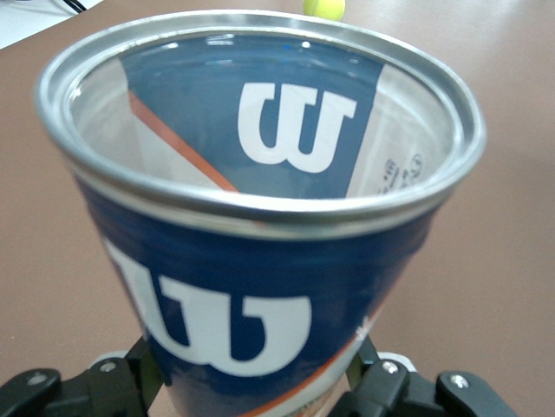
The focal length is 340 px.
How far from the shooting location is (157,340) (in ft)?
0.33

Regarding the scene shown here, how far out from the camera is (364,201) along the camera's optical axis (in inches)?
3.03

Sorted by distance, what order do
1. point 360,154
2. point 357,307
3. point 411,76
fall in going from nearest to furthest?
point 357,307
point 411,76
point 360,154

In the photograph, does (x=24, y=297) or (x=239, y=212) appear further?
(x=24, y=297)

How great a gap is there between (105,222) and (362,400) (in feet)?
0.26

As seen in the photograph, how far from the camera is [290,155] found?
0.16m

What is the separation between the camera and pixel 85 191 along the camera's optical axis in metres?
0.08

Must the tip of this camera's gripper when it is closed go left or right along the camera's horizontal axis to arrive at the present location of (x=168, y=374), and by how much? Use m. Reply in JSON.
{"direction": "left", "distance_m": 0.028}

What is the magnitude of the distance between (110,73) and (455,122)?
0.12m

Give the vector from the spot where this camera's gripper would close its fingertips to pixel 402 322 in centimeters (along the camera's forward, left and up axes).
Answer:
(9.1, -10.4, -2.2)

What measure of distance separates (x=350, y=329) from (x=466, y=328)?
0.695 feet

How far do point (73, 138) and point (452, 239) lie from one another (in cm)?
31.4

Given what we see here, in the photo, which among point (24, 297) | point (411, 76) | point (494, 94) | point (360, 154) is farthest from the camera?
point (494, 94)

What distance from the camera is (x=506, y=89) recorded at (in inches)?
19.62

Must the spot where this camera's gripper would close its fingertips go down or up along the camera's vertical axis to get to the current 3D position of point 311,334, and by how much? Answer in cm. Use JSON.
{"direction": "up", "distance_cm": 3.0}

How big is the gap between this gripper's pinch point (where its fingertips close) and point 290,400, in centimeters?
6.2

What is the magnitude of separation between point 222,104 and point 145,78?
33 mm

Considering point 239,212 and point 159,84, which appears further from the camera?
point 159,84

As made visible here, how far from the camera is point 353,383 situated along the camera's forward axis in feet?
0.42

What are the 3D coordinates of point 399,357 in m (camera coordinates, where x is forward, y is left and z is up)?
(0.173, -0.062, -0.075)

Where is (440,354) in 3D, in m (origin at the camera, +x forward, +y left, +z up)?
(0.244, -0.117, -0.104)

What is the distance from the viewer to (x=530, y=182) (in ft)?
1.23

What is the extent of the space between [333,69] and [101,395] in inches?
5.48

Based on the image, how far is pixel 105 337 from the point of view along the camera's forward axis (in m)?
0.23

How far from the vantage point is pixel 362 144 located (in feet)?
0.48

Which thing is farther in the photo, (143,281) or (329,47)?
(329,47)

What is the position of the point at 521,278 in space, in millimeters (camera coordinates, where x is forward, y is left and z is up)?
(293, -213, -58)
